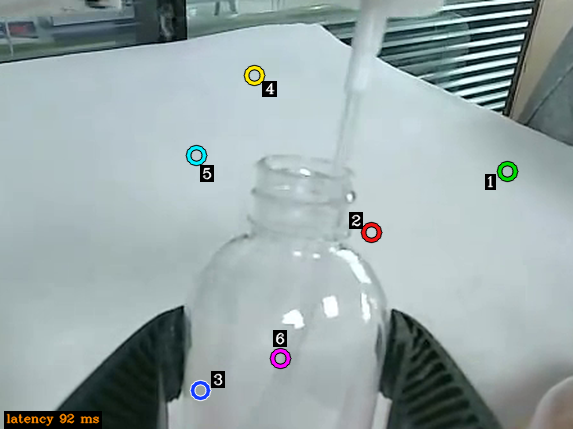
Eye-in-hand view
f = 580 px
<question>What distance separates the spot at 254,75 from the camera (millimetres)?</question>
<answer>581</answer>
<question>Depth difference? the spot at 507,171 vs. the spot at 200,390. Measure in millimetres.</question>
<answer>319</answer>
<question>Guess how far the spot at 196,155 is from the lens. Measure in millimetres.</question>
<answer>440</answer>
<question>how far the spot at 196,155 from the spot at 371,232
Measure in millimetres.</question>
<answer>152</answer>
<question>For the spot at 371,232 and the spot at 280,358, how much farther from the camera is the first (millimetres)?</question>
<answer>247</answer>
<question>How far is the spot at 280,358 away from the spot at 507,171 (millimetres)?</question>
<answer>372</answer>
